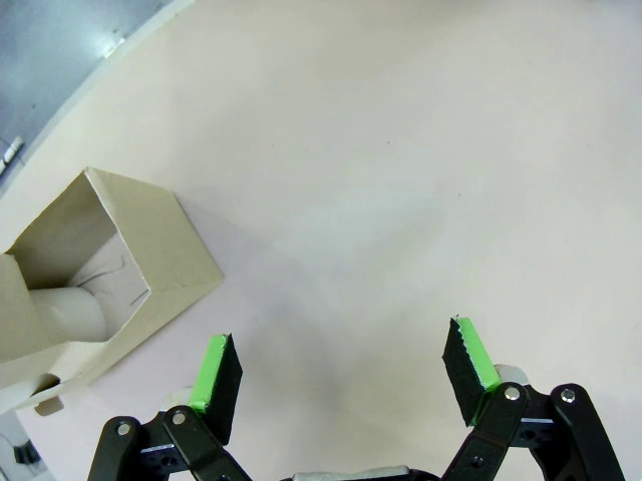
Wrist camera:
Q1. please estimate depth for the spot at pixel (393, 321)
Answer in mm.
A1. That's 232 mm.

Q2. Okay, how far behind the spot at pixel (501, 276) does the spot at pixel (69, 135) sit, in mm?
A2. Just about 62 mm.

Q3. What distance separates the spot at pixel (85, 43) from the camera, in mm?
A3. Roughly 1423 mm.

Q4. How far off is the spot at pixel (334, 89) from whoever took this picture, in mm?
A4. 247 mm, roughly.

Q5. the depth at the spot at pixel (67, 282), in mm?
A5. Approximately 274 mm.

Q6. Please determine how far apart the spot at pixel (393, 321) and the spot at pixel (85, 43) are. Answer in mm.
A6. 2086 mm or so.

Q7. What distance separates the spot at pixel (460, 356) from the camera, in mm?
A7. Around 113 mm.

